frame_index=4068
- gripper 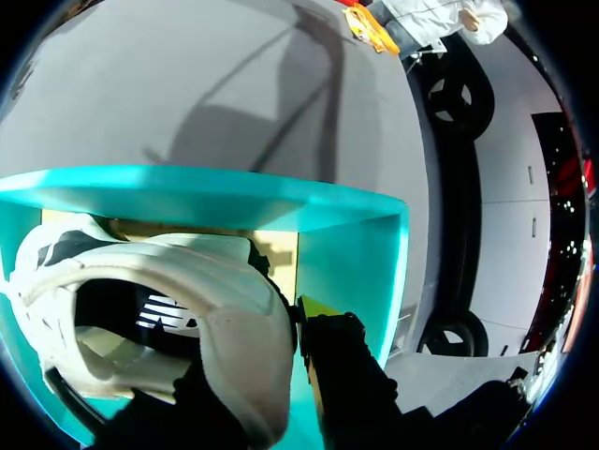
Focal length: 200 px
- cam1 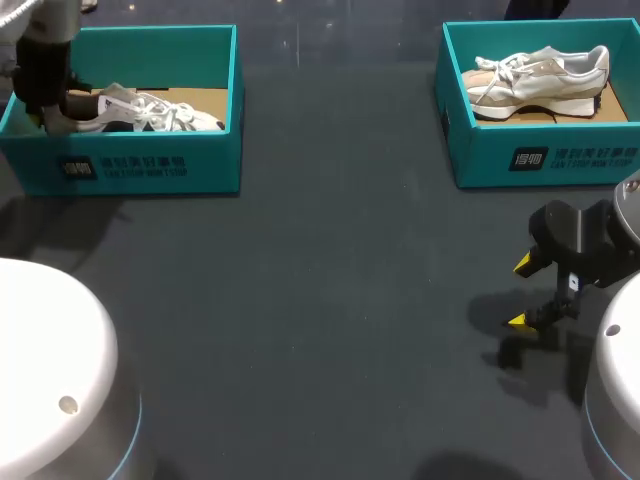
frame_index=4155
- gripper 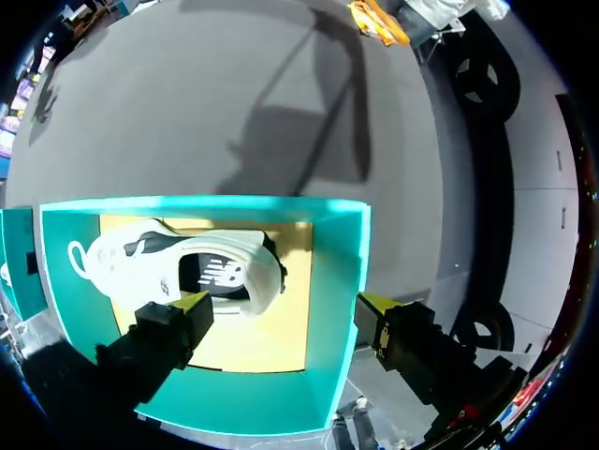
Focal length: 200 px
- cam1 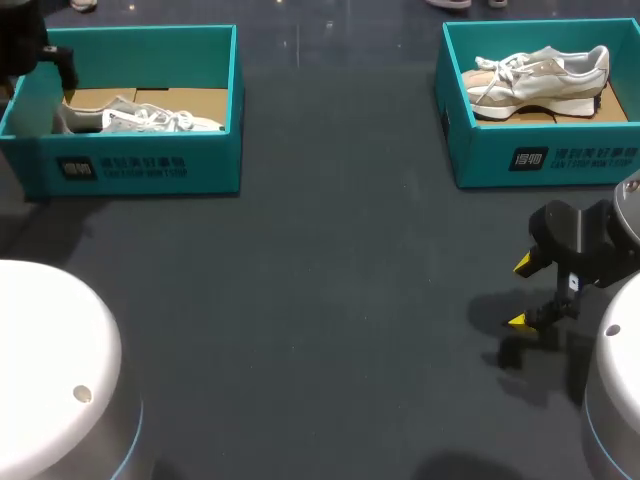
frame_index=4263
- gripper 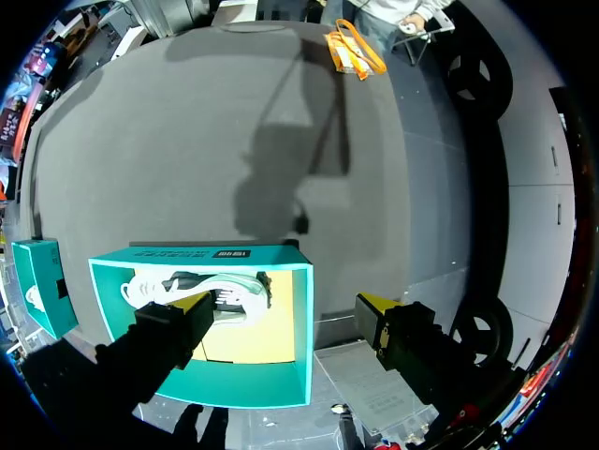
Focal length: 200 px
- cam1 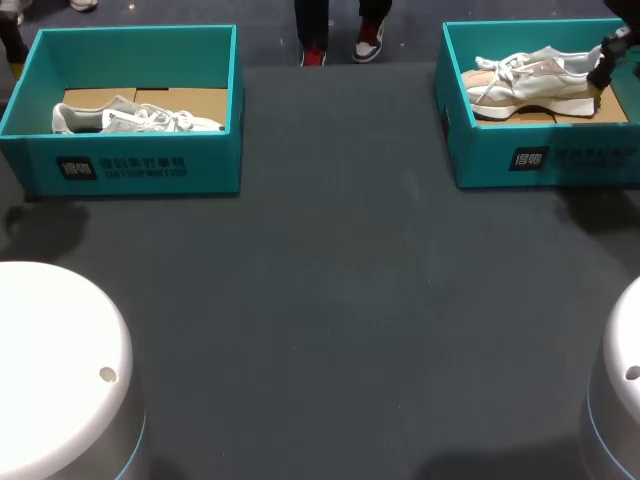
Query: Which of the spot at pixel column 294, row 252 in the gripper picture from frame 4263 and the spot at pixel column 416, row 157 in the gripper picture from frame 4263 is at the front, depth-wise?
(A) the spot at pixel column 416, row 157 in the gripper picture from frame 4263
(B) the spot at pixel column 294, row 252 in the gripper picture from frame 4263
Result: (B) the spot at pixel column 294, row 252 in the gripper picture from frame 4263
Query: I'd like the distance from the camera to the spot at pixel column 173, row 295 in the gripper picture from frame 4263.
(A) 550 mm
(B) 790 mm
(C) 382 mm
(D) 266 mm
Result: (D) 266 mm
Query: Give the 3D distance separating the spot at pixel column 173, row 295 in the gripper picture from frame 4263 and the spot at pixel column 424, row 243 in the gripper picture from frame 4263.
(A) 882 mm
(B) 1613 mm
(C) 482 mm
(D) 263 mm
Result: (B) 1613 mm
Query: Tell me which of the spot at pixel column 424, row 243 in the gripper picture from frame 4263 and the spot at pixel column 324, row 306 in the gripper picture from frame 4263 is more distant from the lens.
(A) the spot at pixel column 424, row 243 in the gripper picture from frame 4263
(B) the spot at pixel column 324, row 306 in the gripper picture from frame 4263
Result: (A) the spot at pixel column 424, row 243 in the gripper picture from frame 4263
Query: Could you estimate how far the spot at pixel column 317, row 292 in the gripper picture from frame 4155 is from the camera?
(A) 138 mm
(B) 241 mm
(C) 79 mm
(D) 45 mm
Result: (B) 241 mm
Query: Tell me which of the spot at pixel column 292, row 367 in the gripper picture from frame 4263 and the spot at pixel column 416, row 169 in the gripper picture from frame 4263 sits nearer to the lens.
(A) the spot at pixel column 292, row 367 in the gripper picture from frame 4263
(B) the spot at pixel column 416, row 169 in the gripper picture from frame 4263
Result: (A) the spot at pixel column 292, row 367 in the gripper picture from frame 4263
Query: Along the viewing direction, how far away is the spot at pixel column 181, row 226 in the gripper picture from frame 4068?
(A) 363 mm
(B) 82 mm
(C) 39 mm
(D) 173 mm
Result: (D) 173 mm
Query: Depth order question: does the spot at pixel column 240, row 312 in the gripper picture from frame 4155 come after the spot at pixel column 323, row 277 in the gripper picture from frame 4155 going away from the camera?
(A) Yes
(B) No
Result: (B) No
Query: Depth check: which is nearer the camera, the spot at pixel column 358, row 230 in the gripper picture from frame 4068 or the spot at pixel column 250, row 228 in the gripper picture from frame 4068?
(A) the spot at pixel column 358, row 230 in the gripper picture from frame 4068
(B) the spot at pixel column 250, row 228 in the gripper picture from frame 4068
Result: (A) the spot at pixel column 358, row 230 in the gripper picture from frame 4068
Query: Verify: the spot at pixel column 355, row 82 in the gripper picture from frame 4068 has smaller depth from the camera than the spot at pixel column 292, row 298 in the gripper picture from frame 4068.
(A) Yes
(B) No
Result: (B) No
